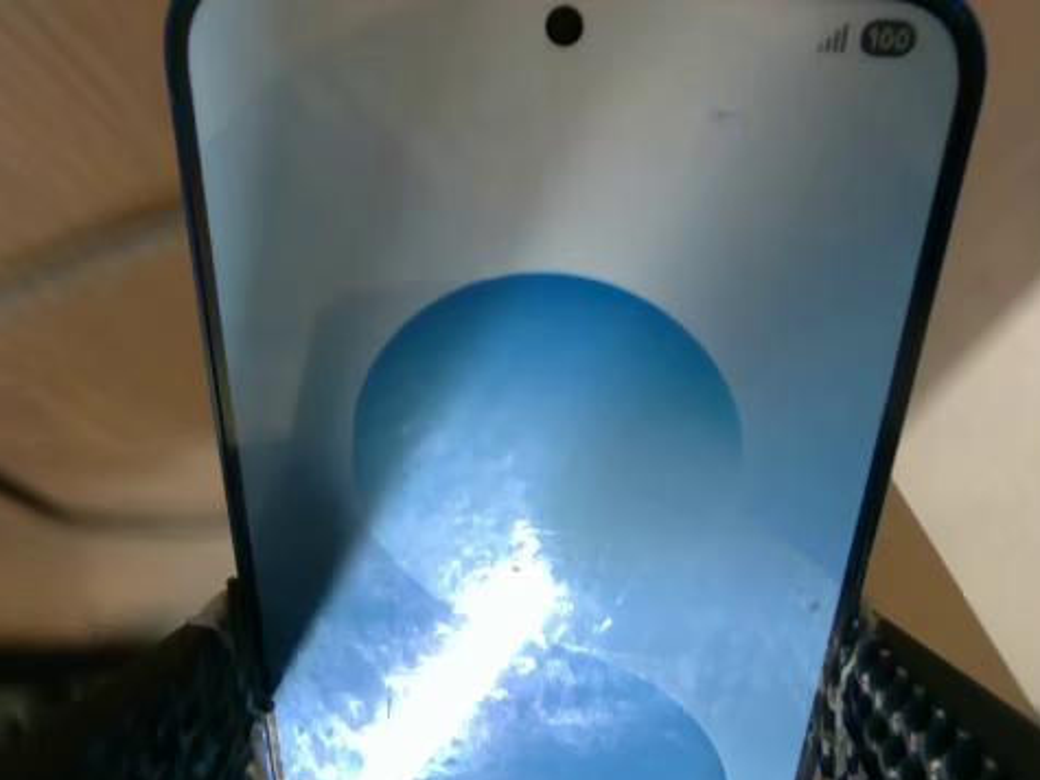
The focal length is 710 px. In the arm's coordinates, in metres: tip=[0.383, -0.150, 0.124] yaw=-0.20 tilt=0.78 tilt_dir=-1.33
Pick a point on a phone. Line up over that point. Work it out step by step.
Phone: at (570, 220)
Where the gripper would land: (541, 646)
Gap right in the picture ~ 0.017 m
Gap up in the picture ~ 0.041 m
Picture right, in the arm's axes = (cos(yaw), sin(yaw)) = (cos(-0.20), sin(-0.20)) = (0.980, -0.199)
Picture up, in the arm's axes = (-sin(yaw), cos(yaw)) = (0.199, 0.980)
Move = gap right * picture right + gap up * picture up = 0.017 * (0.980, -0.199) + 0.041 * (0.199, 0.980) = (0.025, 0.037) m
Target = tip + move = (0.383, -0.150) + (0.025, 0.037) = (0.408, -0.113) m
Length of the move = sqrt(0.025**2 + 0.037**2) = 0.045 m
Lined up already (within 0.02 m)? 0.045 >= 0.02, so no
